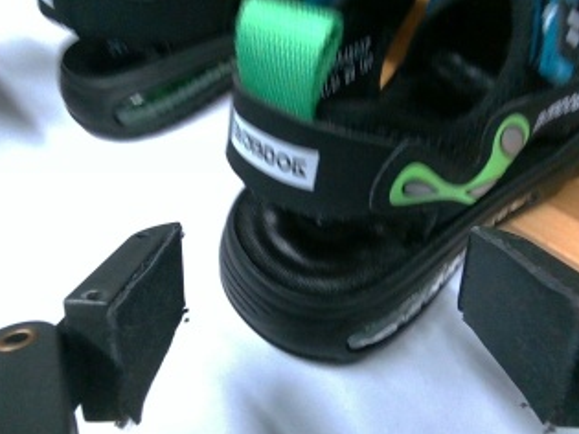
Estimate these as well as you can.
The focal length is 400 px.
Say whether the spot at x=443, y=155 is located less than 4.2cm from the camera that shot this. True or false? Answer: false
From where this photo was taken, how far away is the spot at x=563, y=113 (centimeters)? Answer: 12.8cm
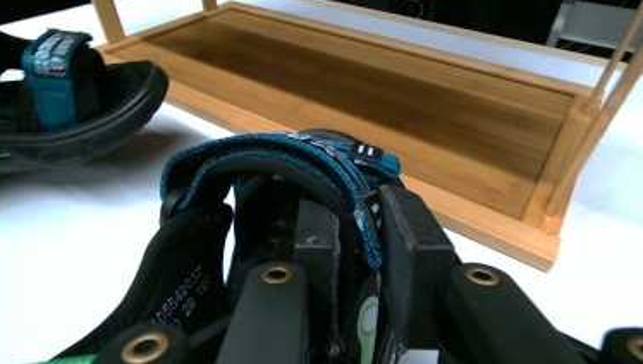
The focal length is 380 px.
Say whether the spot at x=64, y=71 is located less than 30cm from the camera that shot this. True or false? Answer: true
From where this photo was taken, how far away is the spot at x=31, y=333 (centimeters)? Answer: 17.3cm
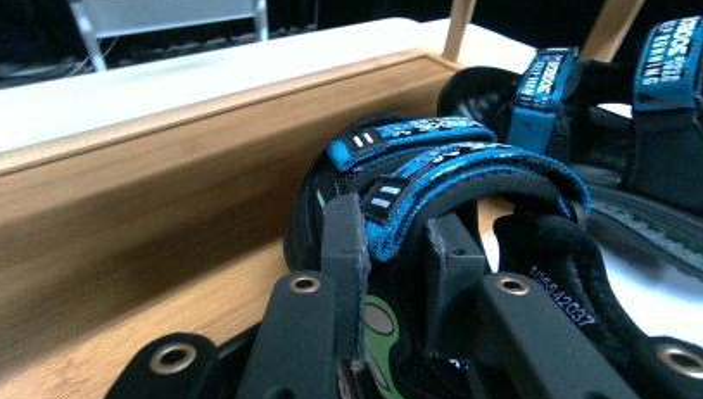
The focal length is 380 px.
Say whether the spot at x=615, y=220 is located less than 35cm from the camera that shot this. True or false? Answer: true
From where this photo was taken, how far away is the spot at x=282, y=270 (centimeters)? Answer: 19.3cm
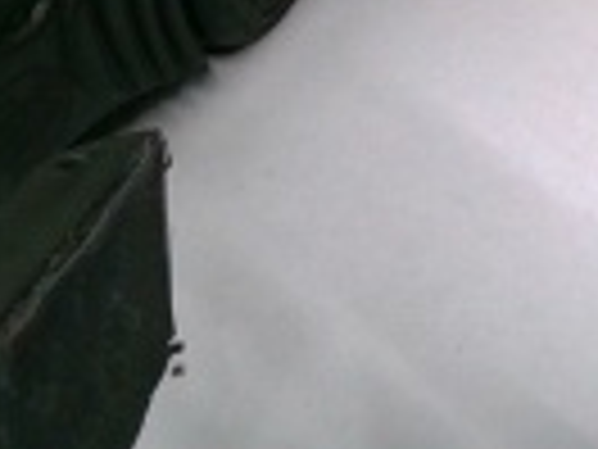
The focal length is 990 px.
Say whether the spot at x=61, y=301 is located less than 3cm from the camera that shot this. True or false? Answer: false
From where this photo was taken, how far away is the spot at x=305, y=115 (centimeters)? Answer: 16.5cm
